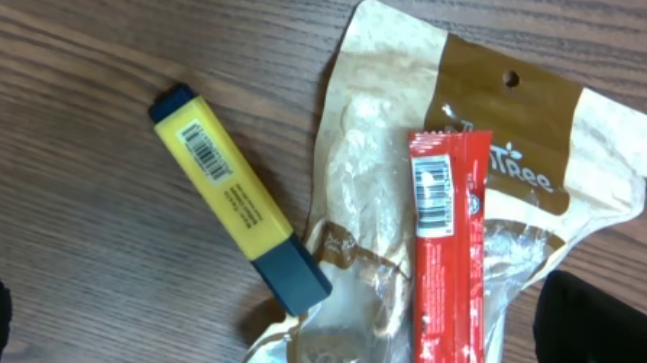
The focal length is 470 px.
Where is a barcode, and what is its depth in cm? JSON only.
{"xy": [434, 191], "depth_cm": 18.7}
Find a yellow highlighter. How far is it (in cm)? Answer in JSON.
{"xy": [190, 130], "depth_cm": 20.7}
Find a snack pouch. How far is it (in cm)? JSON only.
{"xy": [419, 80], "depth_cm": 20.6}
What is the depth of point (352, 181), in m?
0.206
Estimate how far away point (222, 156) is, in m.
0.209
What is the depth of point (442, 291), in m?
0.194
